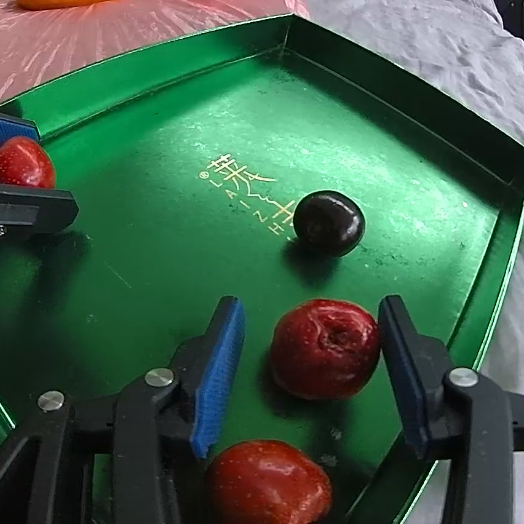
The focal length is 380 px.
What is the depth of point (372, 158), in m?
0.220
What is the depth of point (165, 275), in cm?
13.3
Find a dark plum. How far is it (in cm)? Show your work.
Location: (327, 222)
Opposite edges: (296, 207), (361, 239)
Apparent size = √((361 − 296)² + (239 − 207)²) = 72 px
Actual size ≈ 2.9 cm
Distance = focal length × actual size ÷ apparent size = 380 × 2.9 ÷ 72 = 15.3 cm
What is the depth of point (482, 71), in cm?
41.4
